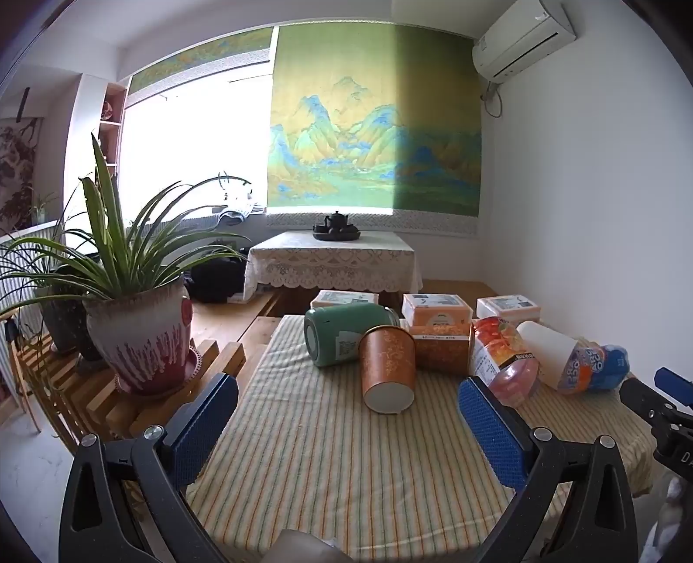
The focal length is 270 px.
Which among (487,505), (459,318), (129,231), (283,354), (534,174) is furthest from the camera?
(534,174)

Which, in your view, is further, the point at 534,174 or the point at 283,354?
the point at 534,174

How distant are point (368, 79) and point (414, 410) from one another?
1960 millimetres

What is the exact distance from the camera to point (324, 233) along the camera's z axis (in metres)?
1.32

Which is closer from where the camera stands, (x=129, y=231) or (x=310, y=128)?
(x=129, y=231)

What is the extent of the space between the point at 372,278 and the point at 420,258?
827 millimetres

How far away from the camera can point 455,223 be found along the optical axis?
1.76 metres

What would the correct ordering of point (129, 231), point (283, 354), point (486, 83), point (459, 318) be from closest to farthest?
point (129, 231) → point (283, 354) → point (459, 318) → point (486, 83)

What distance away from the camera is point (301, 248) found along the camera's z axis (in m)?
1.14

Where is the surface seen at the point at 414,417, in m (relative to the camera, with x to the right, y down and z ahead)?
(0.075, 0.148, 0.261)

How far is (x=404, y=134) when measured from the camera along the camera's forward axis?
5.226 feet

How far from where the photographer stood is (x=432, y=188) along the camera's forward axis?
169.9 cm

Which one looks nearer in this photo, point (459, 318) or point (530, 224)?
point (459, 318)

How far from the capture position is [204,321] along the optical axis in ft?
3.73

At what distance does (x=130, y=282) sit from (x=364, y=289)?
0.98 metres

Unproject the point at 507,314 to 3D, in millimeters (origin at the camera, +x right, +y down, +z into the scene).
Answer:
(297, 57, 429)

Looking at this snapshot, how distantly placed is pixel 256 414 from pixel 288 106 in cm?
190.2

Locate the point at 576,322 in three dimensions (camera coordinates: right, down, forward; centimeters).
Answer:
(102.5, 16.5, 86.0)

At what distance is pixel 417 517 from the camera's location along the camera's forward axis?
144 mm

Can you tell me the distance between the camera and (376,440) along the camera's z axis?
0.759ft

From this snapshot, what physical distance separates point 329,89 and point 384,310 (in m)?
1.78

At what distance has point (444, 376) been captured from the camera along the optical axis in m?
0.33

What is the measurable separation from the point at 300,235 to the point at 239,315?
597mm
